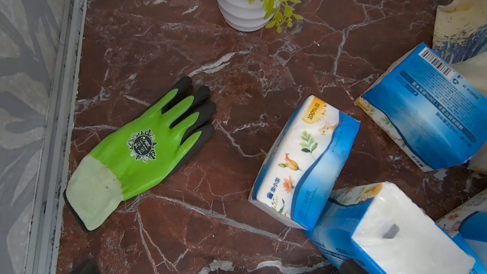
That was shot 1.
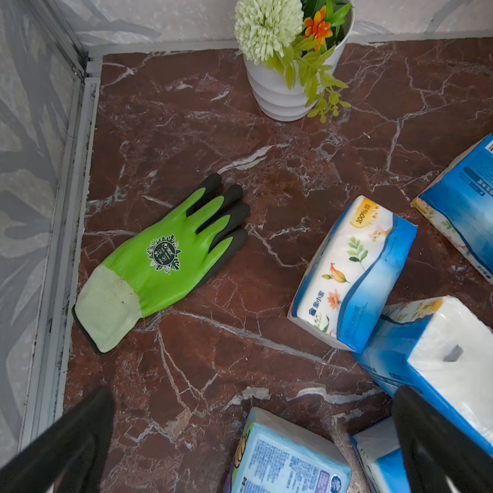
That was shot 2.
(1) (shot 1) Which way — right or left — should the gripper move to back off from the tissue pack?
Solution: left
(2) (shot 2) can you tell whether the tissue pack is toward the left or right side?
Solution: right
